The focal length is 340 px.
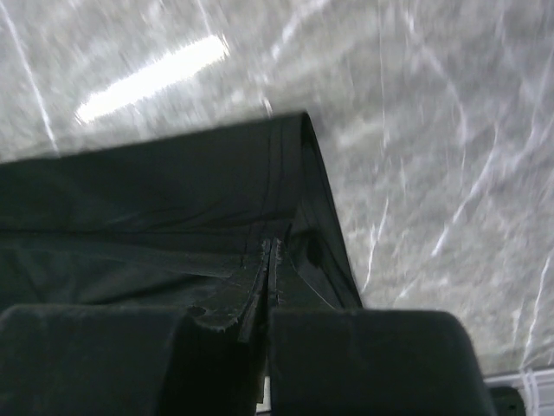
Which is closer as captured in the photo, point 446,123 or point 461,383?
point 461,383

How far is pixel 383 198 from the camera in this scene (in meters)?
0.230

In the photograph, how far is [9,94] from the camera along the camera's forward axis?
0.739ft

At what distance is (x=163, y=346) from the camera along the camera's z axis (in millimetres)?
32

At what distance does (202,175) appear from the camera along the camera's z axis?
0.237 m

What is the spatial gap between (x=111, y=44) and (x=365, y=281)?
0.774ft

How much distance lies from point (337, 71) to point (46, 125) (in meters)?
0.200

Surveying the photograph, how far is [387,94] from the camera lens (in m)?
0.200

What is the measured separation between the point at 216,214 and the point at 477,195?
178 mm

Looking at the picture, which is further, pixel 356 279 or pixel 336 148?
pixel 356 279

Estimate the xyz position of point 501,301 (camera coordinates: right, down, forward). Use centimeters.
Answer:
(16.6, 7.2, 25.7)

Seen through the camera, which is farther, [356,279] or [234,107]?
[356,279]

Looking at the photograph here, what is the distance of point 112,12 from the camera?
196 millimetres

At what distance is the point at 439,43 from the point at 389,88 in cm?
3.4

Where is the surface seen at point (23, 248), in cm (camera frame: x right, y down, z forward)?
(-21.7, 3.5, 28.0)

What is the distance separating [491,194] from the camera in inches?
8.68

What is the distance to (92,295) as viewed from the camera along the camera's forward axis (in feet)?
0.963
